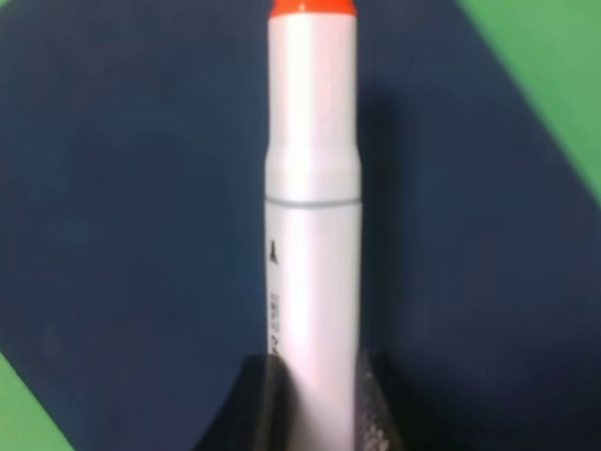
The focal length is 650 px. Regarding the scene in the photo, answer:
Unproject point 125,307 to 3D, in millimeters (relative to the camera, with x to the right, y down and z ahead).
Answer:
(-51, 24, 190)

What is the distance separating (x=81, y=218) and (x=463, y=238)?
0.352ft

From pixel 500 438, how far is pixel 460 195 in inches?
2.69

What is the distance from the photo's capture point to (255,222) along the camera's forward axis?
0.599 feet

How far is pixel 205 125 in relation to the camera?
18.0 cm

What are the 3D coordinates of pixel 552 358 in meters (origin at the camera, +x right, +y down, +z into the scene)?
(0.068, 0.036, 0.179)

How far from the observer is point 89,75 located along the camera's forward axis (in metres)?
0.181

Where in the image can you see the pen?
(312,174)

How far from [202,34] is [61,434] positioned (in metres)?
0.126

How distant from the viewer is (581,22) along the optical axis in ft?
0.565

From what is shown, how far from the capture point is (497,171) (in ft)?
0.577

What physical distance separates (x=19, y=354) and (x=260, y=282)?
7.7 centimetres

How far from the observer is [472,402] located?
18.3 centimetres

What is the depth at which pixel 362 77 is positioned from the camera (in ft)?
0.567

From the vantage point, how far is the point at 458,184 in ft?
0.579
